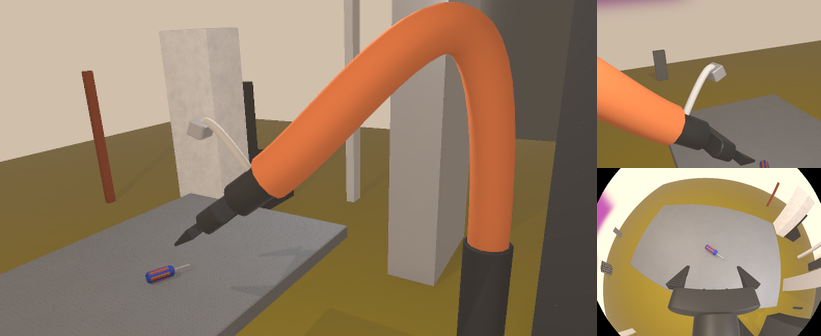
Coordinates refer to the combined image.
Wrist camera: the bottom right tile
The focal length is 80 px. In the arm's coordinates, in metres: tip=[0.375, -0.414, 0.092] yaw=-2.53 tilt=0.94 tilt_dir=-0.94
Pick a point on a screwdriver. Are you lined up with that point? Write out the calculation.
Screwdriver: at (712, 250)
Spot straight below the gripper: (712, 272)
Offset right in the picture ≈ -0.001 m
Offset up in the picture ≈ 0.077 m
Picture right, in the arm's axes = (cos(yaw), sin(yaw)) = (cos(-2.53), sin(-2.53)) = (-0.819, -0.574)
Picture up, in the arm's axes = (-sin(yaw), cos(yaw)) = (0.574, -0.819)
Move = offset right × picture right + offset up × picture up = -0.001 × (-0.819, -0.574) + 0.077 × (0.574, -0.819) = (0.045, -0.062) m
Goal = tip + move = (0.375, -0.414) + (0.045, -0.062) = (0.420, -0.476) m
Length of the move = √(0.045² + (-0.062)²) = 0.077 m
Lined up (within 0.02 m)? 0.077 ≥ 0.02, so no
